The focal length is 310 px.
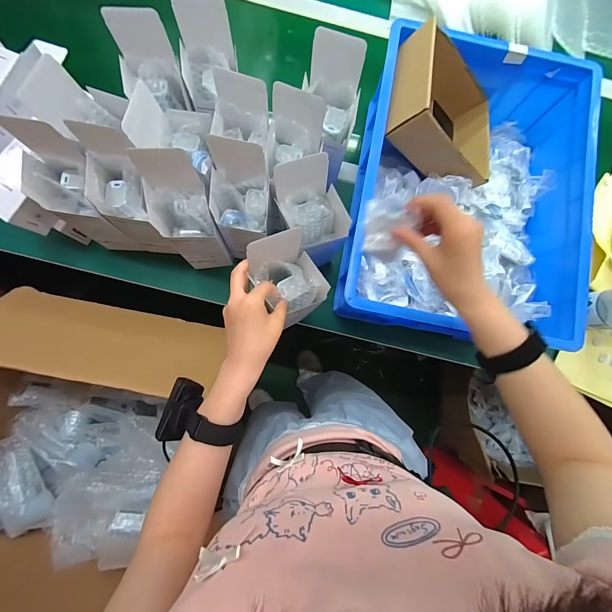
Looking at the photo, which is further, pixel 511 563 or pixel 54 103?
pixel 54 103

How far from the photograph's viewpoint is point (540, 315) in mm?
410

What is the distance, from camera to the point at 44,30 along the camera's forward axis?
779mm

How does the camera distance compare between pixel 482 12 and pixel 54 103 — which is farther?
pixel 482 12

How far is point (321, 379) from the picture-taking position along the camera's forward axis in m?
1.012

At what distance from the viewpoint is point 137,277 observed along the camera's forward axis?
61.3 centimetres

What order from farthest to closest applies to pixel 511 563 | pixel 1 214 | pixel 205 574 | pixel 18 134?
pixel 1 214, pixel 18 134, pixel 205 574, pixel 511 563

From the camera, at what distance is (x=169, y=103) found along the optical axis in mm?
463

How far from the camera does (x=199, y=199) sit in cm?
40.6

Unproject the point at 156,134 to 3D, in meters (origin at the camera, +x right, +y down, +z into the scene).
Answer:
(-0.198, -0.228, 0.414)

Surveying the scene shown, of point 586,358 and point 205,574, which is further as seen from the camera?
point 586,358

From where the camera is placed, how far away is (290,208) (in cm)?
42.0

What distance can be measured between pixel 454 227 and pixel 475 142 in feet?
1.329

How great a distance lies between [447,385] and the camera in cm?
107.0

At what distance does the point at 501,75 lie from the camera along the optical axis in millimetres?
532

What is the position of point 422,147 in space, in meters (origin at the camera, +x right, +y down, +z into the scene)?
(0.183, -0.248, 0.491)

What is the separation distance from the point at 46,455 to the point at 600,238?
3.858ft

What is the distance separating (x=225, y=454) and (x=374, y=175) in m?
0.420

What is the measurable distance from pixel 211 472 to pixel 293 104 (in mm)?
448

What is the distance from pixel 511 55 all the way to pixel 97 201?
662 millimetres

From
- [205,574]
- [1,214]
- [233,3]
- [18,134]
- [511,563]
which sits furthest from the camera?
[233,3]

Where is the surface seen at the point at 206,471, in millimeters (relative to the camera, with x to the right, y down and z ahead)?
(-106, 174, 327)

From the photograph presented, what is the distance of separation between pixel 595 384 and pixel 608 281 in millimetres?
186
